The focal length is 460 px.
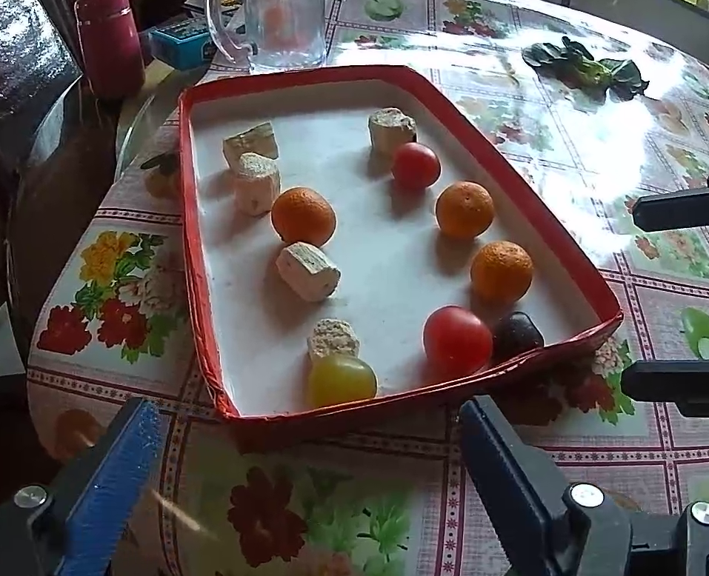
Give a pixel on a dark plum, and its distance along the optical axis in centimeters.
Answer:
(518, 333), 20.7 centimeters

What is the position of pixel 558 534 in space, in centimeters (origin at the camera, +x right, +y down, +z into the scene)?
(3.8, 4.4, 6.8)

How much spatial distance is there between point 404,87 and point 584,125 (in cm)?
19.4

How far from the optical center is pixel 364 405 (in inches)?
6.66

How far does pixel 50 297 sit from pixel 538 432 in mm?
285

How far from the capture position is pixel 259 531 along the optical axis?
0.168 m

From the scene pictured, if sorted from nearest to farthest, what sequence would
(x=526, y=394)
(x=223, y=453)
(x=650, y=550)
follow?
(x=650, y=550) < (x=223, y=453) < (x=526, y=394)

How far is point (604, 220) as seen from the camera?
30.9 centimetres

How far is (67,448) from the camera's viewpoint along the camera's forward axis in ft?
0.659

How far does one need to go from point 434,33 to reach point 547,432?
1.613ft

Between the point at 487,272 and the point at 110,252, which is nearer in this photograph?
the point at 487,272

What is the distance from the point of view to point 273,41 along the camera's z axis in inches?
15.12

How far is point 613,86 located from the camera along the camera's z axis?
481 millimetres

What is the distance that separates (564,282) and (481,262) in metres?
0.062

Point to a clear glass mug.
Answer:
(273, 2)

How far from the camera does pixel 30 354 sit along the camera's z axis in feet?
0.715

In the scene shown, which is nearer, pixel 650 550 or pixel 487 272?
pixel 650 550

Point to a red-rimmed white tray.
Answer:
(535, 220)

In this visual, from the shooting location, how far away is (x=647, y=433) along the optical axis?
0.198 meters

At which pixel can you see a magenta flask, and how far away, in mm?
(110, 43), 407 mm

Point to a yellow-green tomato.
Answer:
[342, 381]

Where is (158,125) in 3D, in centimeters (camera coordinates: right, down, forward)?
(-17.0, -14.4, 35.7)
